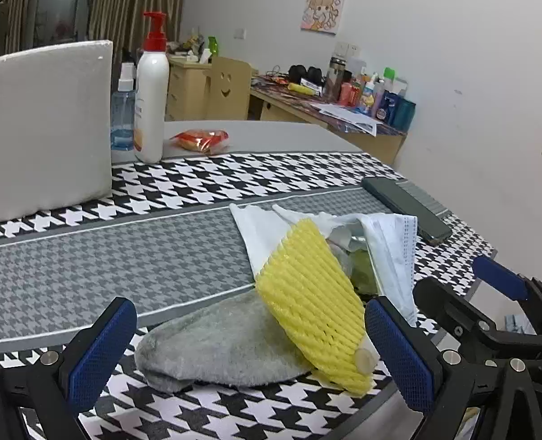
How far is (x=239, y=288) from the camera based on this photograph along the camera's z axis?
210 millimetres

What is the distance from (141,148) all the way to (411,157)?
45.52 inches

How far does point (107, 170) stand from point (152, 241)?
90 mm

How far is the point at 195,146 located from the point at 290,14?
5.465ft

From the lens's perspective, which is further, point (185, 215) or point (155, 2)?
point (155, 2)

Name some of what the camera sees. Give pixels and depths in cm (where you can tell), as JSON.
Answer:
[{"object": "houndstooth cloth", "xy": [69, 265], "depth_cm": 17.7}, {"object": "grey sock", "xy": [221, 343], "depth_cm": 15.3}, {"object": "yellow foam net", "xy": [315, 301]}, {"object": "white cloth", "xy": [257, 229], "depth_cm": 26.9}, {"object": "white foam box", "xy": [28, 130], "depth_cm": 15.8}, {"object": "pump bottle", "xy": [152, 90], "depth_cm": 28.0}]

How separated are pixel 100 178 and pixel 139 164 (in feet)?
0.316

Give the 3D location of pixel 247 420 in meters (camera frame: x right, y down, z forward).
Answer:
(-0.011, 0.115, 0.127)

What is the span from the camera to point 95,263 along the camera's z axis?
0.615 feet

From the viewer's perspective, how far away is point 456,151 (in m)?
0.944

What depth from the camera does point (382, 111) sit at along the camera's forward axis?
1.095m

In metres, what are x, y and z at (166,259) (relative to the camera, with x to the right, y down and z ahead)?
(-0.085, 0.033, 0.214)

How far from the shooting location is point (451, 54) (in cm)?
82.7

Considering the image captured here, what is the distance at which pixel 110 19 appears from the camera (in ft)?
7.469

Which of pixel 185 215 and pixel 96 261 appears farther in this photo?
pixel 185 215

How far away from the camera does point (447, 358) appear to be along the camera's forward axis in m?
0.066

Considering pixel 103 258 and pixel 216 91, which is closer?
pixel 103 258

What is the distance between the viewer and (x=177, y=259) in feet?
0.710
